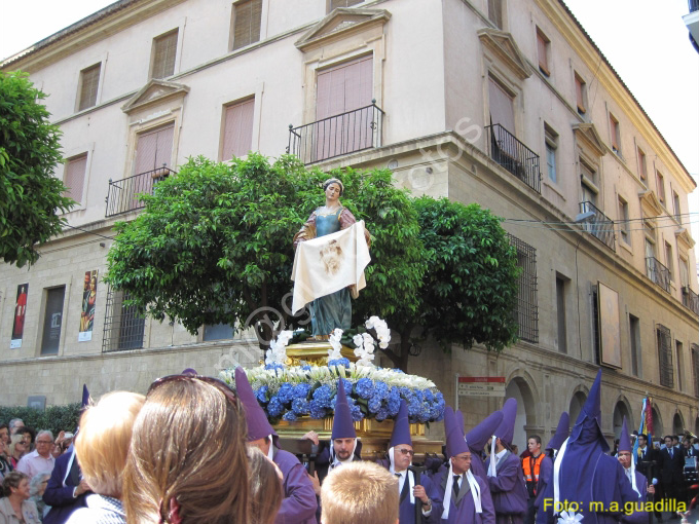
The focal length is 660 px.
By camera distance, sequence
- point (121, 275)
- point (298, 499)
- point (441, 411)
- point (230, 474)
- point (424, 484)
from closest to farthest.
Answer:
point (230, 474)
point (298, 499)
point (424, 484)
point (441, 411)
point (121, 275)

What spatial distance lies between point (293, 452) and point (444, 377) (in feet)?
30.3

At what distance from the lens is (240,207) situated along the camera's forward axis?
37.0 ft

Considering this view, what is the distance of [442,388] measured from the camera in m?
14.1

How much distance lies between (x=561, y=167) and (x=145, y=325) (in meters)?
13.2

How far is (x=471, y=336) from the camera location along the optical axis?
13.6 m

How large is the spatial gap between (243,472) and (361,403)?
433 cm

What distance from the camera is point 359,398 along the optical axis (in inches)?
232

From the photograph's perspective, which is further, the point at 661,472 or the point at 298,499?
the point at 661,472

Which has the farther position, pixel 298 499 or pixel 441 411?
pixel 441 411

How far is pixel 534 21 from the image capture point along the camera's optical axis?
2026 cm

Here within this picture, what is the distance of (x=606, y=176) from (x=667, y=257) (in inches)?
351

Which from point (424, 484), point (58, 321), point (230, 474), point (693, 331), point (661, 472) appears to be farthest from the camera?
point (693, 331)

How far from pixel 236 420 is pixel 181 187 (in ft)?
35.3

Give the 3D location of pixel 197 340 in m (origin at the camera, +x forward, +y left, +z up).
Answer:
(17.29, 3.95, -2.05)

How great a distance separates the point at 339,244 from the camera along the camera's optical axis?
7.12m

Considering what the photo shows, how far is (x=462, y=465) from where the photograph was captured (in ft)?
17.5

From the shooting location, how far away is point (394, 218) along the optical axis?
36.8 ft

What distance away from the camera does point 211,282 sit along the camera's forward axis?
11957mm

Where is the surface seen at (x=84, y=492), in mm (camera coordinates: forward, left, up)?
(2815, 1123, -979)

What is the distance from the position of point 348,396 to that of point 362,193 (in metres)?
6.27

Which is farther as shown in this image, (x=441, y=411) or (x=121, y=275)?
(x=121, y=275)

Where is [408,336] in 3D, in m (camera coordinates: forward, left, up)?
(13.45, -1.20, -1.51)
